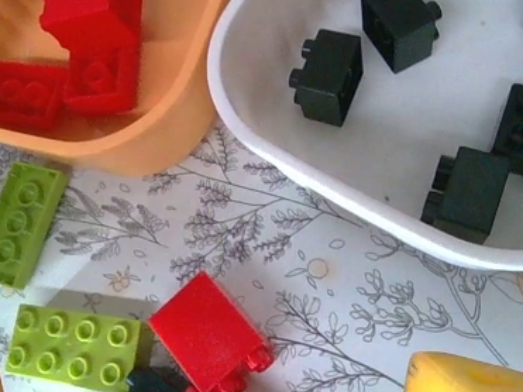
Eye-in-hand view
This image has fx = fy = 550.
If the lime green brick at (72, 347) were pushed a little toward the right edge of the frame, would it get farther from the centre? no
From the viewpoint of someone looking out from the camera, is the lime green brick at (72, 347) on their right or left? left
